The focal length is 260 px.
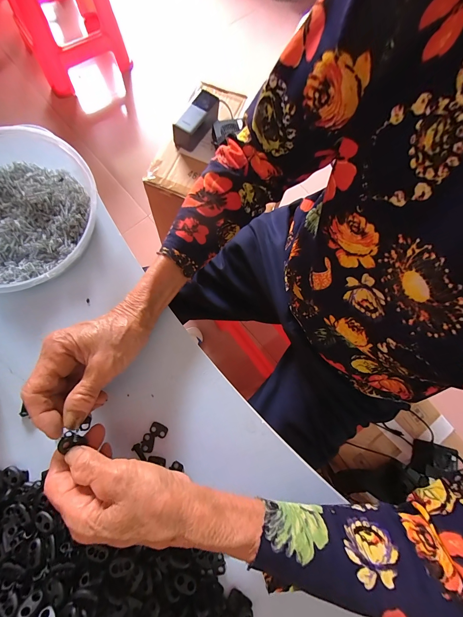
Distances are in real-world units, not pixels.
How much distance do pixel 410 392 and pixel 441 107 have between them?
0.326 m

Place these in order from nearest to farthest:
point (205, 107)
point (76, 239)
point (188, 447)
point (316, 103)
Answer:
point (316, 103) → point (188, 447) → point (76, 239) → point (205, 107)

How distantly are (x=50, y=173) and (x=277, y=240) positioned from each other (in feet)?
1.103

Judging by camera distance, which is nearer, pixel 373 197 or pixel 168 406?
pixel 373 197

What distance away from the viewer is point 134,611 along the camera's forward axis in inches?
8.17

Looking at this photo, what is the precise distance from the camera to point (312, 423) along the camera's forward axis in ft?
1.439

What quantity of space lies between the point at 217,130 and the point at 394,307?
580 millimetres

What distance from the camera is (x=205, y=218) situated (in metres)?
0.292

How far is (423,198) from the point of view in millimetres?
212

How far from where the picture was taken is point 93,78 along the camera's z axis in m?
1.212

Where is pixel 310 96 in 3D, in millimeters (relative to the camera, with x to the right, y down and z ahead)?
(65, -179, 241)

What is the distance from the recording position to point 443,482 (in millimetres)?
238

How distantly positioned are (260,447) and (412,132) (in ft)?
0.974

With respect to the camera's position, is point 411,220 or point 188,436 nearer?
point 411,220

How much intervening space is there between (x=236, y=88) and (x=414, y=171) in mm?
2335

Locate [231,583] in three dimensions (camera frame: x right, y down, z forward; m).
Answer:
(-0.002, 0.262, 0.240)

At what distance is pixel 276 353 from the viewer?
0.990m

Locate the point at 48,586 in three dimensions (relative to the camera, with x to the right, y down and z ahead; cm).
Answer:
(-15.6, 23.5, 20.0)

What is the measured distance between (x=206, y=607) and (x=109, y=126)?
5.193 feet

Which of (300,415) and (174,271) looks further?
(300,415)

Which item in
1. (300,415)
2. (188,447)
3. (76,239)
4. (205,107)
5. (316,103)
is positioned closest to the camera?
(316,103)

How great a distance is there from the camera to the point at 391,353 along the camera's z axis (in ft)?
0.969
